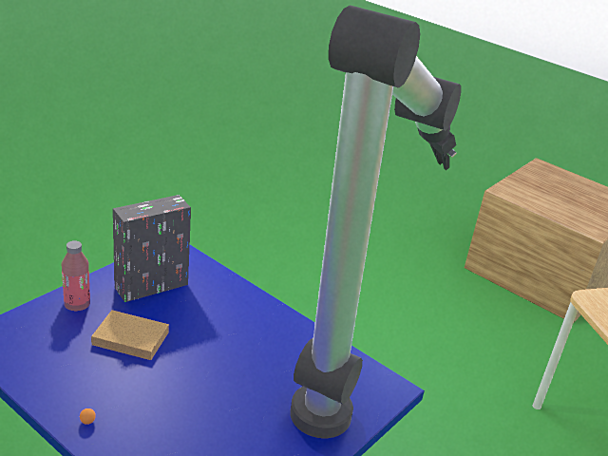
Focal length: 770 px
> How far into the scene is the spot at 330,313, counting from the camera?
1.30 metres
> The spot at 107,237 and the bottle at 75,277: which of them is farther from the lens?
the spot at 107,237
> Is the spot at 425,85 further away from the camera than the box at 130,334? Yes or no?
no
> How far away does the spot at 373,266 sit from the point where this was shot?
3.14 metres
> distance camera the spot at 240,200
3.46 metres
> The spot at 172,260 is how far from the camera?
1.72 metres
